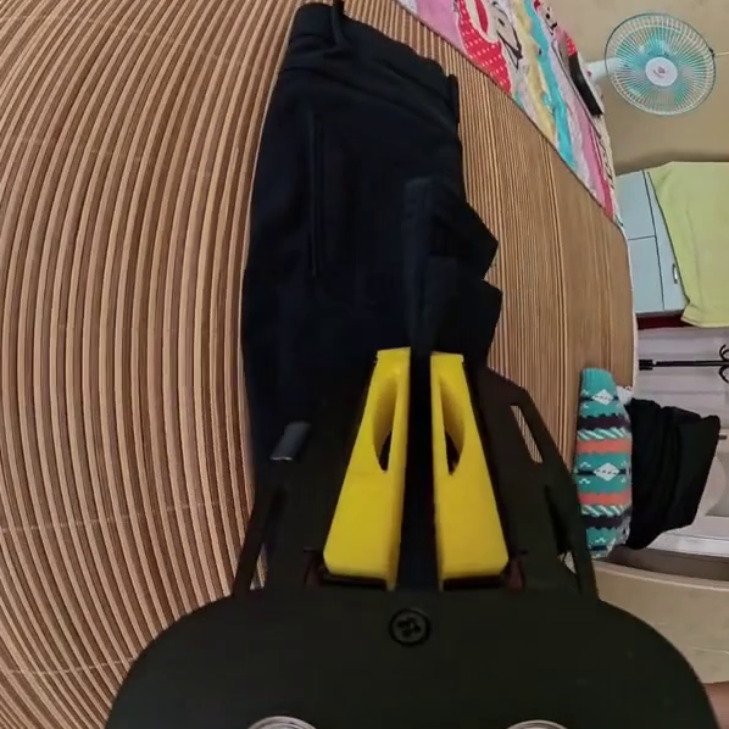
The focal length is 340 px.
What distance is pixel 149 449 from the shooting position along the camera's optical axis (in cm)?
16.2

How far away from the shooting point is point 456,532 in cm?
6.5

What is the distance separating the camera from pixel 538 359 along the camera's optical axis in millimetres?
431

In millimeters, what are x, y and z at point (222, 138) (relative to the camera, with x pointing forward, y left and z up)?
(180, 94, 137)

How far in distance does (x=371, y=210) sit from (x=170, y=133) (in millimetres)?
142

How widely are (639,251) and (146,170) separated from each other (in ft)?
6.345

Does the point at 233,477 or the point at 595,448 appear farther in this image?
the point at 595,448

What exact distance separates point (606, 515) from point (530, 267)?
44.3 centimetres

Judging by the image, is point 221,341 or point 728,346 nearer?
point 221,341

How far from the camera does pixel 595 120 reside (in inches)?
30.23

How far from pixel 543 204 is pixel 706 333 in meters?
1.683

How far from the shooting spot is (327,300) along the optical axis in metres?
0.218

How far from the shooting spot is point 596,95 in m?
0.718

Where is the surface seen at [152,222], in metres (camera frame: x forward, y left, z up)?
(0.160, 0.117, 0.074)

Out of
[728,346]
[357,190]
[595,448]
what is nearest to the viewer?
[357,190]

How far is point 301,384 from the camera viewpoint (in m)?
0.211

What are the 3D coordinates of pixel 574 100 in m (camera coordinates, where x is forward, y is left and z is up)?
(0.661, -0.548, 0.743)

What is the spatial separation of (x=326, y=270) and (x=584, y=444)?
55.3cm

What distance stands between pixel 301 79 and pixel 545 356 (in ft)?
1.444

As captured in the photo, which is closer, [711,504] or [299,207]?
[299,207]

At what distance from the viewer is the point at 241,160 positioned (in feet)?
0.621

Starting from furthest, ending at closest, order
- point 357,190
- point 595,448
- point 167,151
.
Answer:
point 595,448 > point 357,190 > point 167,151

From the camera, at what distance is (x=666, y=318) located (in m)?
1.367
